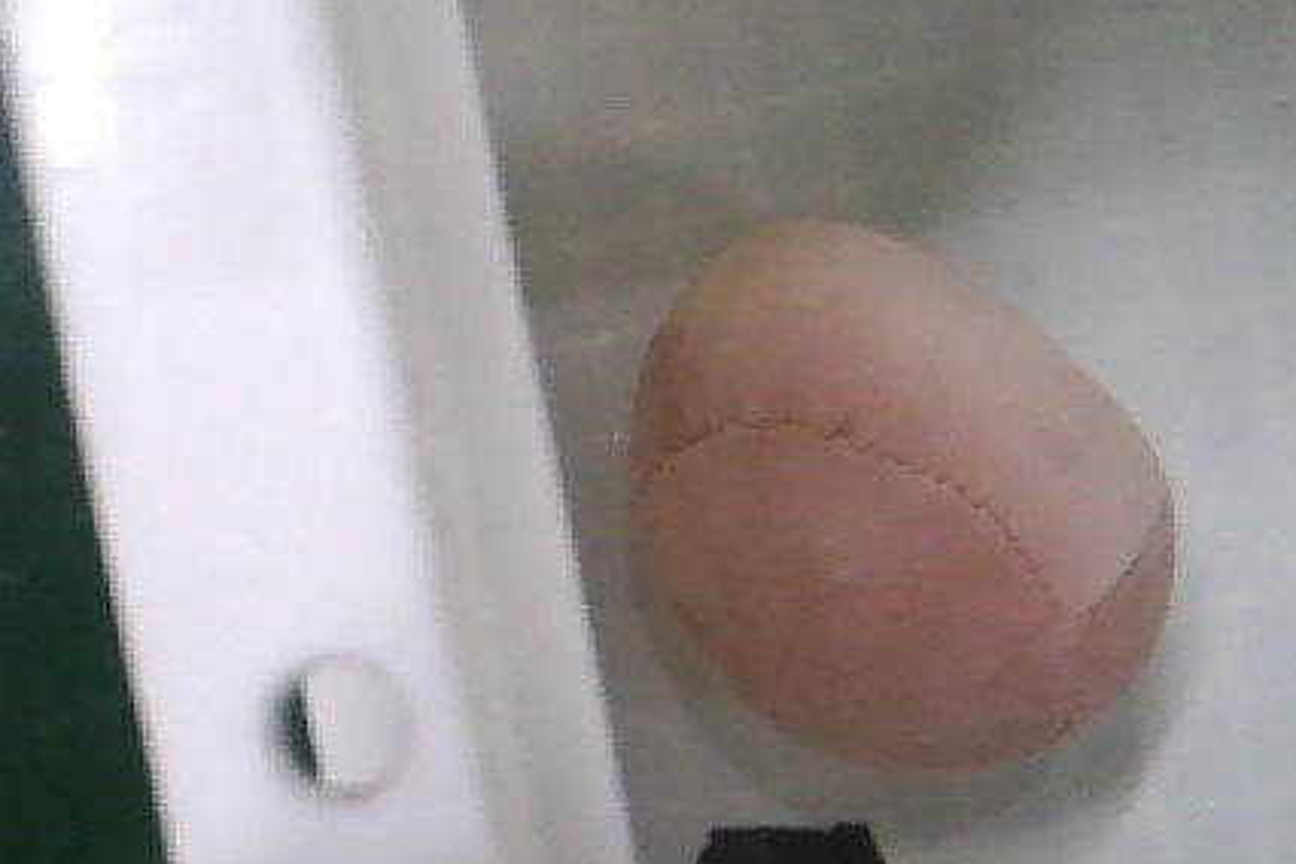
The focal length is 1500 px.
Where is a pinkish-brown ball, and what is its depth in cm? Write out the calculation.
Location: (902, 506)
Edges: (652, 345), (1126, 692)
Apparent size = √((1126 − 652)² + (692 − 345)²) = 587 px
Actual size ≈ 8.6 cm
Distance = focal length × actual size ÷ apparent size = 1500 × 8.6 ÷ 587 = 22.0 cm
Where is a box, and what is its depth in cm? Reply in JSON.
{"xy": [311, 506], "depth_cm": 6.8}
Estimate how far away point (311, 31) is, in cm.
6.9
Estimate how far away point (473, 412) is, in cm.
8.3
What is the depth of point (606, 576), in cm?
28.0
